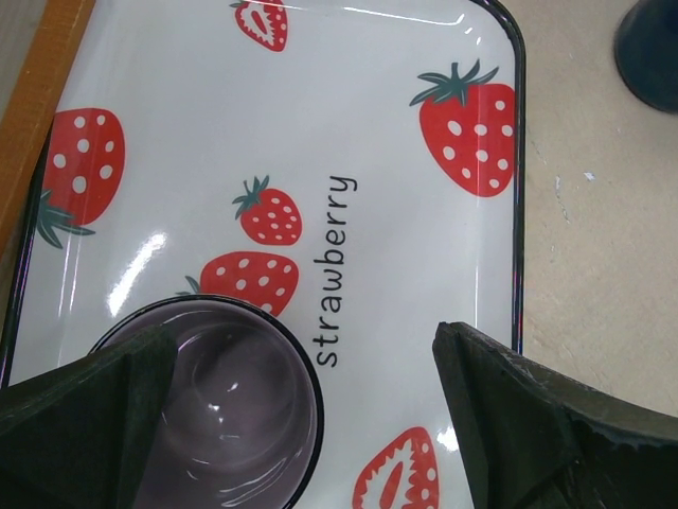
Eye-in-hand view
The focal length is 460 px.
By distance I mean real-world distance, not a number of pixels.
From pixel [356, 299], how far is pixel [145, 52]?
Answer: I'd say 18.8 cm.
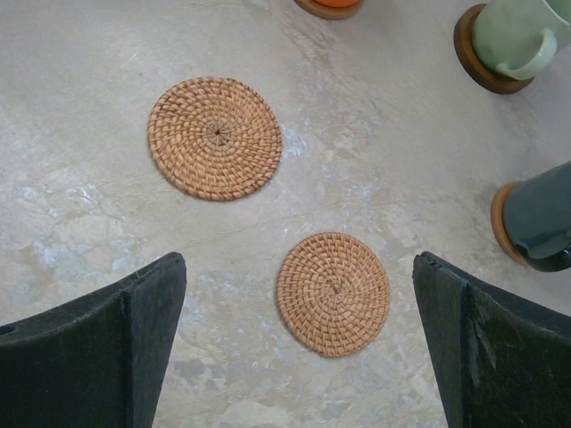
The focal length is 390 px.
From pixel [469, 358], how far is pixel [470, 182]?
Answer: I'd say 32.5 cm.
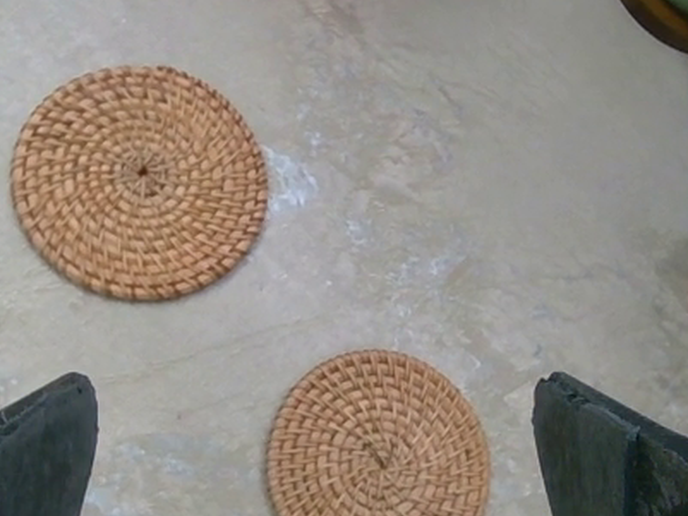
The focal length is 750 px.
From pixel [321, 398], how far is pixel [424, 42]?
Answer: I'd say 19.0 cm.
